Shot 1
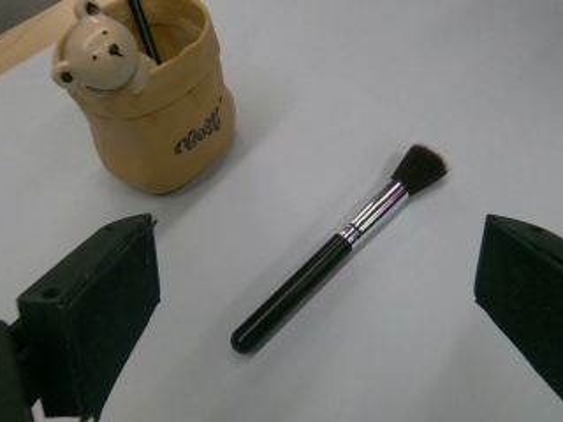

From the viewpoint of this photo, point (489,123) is 23.9 cm away.
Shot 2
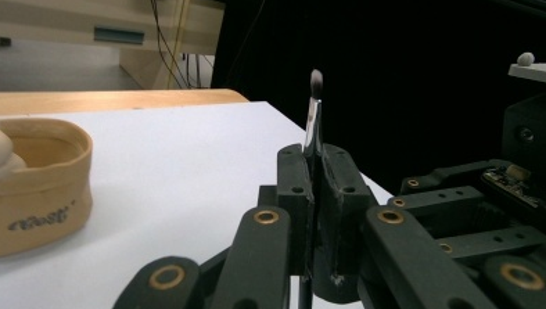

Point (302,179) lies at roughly 8.7 cm from the camera.
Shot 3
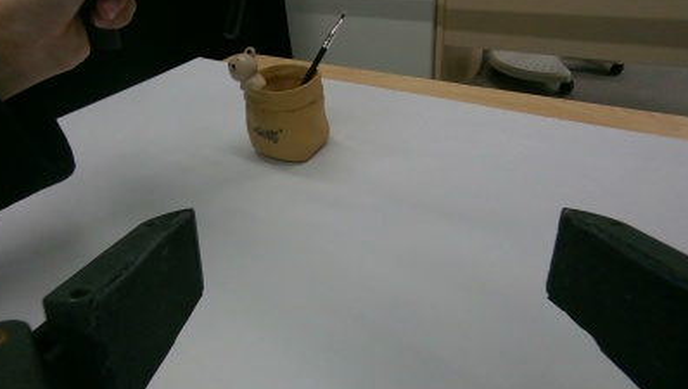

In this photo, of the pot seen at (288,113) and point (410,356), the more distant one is the pot seen at (288,113).
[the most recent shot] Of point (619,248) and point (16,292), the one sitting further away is point (16,292).
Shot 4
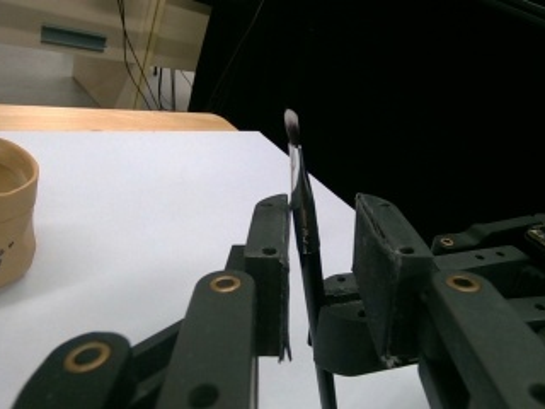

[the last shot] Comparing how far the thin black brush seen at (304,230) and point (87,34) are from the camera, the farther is point (87,34).
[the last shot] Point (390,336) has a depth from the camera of 8.0 cm.
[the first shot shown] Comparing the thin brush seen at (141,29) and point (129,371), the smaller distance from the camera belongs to point (129,371).
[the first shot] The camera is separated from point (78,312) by 6.3 cm.
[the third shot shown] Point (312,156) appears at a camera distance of 38.7 cm.
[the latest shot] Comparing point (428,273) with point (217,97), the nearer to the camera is point (428,273).
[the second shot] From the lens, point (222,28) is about 143.3 cm away.
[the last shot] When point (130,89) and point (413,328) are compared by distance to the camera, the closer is point (413,328).
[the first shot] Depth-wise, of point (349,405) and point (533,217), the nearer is point (349,405).
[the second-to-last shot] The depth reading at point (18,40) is 22.2 cm.
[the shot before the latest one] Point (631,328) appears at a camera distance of 7.1 cm.
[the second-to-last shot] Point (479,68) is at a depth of 199.1 cm.
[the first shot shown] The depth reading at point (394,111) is 24.9 cm.
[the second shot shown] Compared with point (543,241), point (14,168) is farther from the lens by 8.1 cm.
